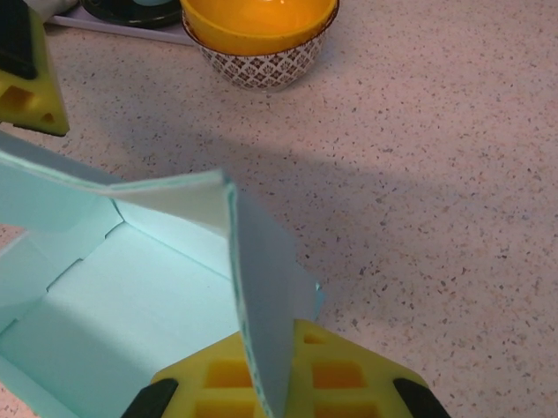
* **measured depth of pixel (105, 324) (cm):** 20
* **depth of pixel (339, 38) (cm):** 32
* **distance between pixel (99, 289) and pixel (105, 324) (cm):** 2
